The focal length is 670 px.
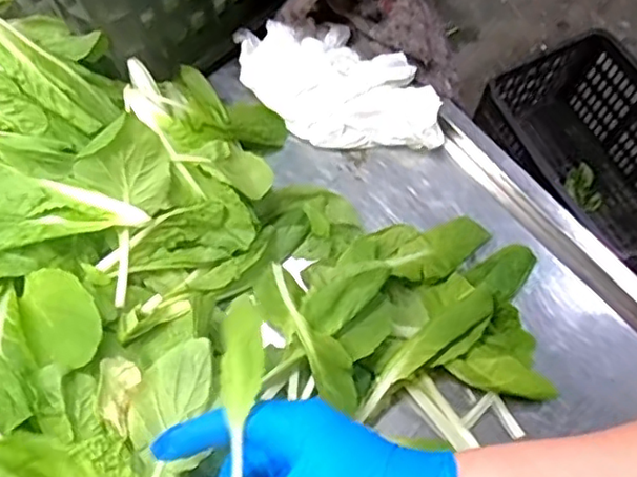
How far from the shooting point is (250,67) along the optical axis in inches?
26.81

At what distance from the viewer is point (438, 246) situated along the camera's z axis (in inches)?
23.92

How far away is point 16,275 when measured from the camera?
0.531m

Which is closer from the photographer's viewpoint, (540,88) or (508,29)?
(540,88)

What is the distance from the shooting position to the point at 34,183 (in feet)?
1.784

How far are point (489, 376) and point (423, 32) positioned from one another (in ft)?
1.127

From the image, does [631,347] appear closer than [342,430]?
No

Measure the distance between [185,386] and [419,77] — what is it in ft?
1.285

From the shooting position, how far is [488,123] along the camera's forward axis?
1437mm

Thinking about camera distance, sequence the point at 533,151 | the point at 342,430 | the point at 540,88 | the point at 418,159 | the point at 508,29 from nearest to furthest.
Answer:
the point at 342,430
the point at 418,159
the point at 533,151
the point at 540,88
the point at 508,29

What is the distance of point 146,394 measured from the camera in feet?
1.583

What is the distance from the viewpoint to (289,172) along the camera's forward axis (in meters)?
0.660

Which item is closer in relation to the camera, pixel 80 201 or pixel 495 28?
pixel 80 201

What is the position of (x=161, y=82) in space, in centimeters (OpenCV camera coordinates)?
(-15.0, -14.9, 63.9)

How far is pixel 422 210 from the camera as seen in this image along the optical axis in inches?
25.79

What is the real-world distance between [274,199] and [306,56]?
0.155m

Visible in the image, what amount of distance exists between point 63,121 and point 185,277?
0.167 metres

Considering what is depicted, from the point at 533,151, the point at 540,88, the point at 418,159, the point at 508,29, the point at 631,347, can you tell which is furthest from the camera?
the point at 508,29

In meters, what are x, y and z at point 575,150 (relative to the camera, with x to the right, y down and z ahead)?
(0.613, -0.209, 1.594)

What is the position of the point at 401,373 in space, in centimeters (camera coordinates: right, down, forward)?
(6.8, 11.2, 55.2)

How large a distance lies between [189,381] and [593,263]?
38.7 centimetres

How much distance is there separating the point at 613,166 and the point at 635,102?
0.201 m

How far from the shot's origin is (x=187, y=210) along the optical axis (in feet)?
1.897
